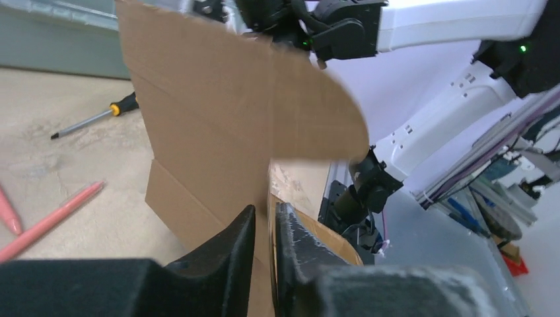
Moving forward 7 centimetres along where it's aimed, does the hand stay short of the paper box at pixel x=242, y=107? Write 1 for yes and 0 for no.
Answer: 0
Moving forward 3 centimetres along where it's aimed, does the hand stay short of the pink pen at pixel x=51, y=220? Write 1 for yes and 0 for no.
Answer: 1
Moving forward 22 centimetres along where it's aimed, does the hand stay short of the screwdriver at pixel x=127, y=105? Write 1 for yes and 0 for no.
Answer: 1
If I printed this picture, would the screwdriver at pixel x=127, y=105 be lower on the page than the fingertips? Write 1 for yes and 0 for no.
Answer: 0.
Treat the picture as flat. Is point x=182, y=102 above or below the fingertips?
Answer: Above.
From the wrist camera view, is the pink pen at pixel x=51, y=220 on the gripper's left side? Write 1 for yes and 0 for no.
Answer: 1
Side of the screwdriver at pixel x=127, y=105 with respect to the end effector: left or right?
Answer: Left.
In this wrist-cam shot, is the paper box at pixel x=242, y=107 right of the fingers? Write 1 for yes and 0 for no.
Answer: 0
